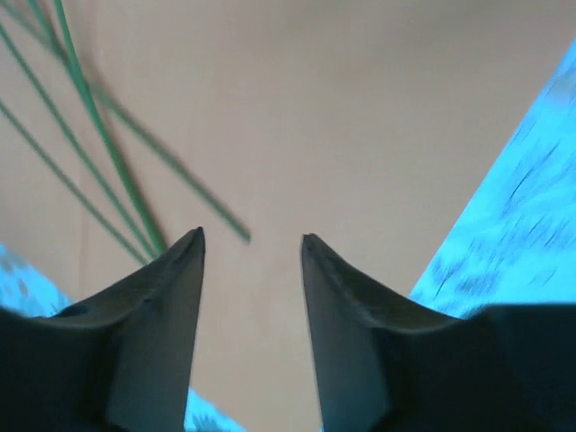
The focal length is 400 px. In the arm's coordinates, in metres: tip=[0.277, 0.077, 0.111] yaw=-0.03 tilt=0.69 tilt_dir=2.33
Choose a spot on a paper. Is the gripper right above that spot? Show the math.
Paper: pixel (336, 100)
Where the gripper would land: (342, 163)
Error right in the image ≈ -0.007 m
Error up in the image ≈ 0.036 m
Image right, in the arm's axes = (cos(yaw), sin(yaw)) = (cos(-0.03), sin(-0.03)) = (1.000, -0.030)
Image up, in the arm's axes = (-sin(yaw), cos(yaw)) = (0.030, 1.000)
Move = error right × image right + error up × image up = -0.007 × (1.000, -0.030) + 0.036 × (0.030, 1.000) = (-0.006, 0.036) m
Goal = tip + move = (0.277, 0.077) + (-0.006, 0.036) = (0.271, 0.113) m
Length of the move = √((-0.006)² + 0.036²) = 0.036 m
Lined up (within 0.02 m)? 0.036 ≥ 0.02, so no
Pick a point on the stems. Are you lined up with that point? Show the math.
Stems: pixel (96, 119)
Where the gripper would land: (342, 163)
Error right in the image ≈ -0.199 m
Error up in the image ≈ 0.005 m
Image right, in the arm's axes = (cos(yaw), sin(yaw)) = (cos(-0.03), sin(-0.03)) = (1.000, -0.030)
Image up, in the arm's axes = (-sin(yaw), cos(yaw)) = (0.030, 1.000)
Move = error right × image right + error up × image up = -0.199 × (1.000, -0.030) + 0.005 × (0.030, 1.000) = (-0.199, 0.011) m
Goal = tip + move = (0.277, 0.077) + (-0.199, 0.011) = (0.078, 0.088) m
Length of the move = √((-0.199)² + 0.011²) = 0.199 m
Lined up (within 0.02 m)? 0.199 ≥ 0.02, so no
